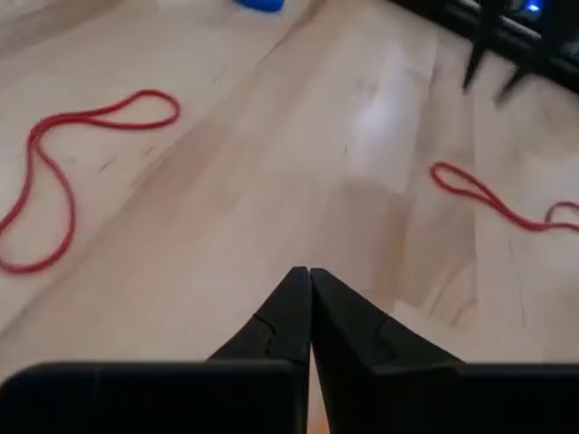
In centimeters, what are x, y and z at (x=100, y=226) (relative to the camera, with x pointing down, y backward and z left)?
(0.4, -16.8, 8.3)

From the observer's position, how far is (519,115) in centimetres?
39.8

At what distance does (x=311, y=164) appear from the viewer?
0.242 m

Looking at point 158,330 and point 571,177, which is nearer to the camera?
point 158,330

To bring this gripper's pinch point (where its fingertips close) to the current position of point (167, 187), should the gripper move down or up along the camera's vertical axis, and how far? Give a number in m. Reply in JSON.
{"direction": "up", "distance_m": 0.035}

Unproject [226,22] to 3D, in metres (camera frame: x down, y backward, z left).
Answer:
(-0.162, -0.324, 0.053)

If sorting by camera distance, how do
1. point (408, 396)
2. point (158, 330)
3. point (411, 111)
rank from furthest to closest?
1. point (411, 111)
2. point (158, 330)
3. point (408, 396)

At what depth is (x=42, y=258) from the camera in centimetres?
15.0

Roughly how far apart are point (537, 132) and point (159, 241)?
0.379 metres

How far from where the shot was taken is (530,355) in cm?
20.2

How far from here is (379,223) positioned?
0.228m

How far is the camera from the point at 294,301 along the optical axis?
82 millimetres

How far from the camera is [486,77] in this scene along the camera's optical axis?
1.427 ft

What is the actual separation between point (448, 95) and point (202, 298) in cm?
31.7

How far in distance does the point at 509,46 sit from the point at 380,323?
0.543 meters

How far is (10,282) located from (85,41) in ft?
0.577

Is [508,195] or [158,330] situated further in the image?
[508,195]

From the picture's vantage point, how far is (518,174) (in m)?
0.321

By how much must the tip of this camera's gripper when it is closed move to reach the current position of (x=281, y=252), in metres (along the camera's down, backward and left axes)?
(-0.003, -0.082, 0.010)

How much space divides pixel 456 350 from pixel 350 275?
0.200 feet

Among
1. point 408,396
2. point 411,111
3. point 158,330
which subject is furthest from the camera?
point 411,111

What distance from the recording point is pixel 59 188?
0.566ft

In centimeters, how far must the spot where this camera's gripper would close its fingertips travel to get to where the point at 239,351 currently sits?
5.0

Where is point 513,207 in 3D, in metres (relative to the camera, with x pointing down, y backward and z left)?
(-0.006, -0.287, -0.161)

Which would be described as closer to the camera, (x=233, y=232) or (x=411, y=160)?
(x=233, y=232)

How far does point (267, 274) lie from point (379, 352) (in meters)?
0.122

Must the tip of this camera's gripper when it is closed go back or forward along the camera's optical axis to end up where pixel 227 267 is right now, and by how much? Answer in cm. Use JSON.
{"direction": "forward", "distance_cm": 6.6}
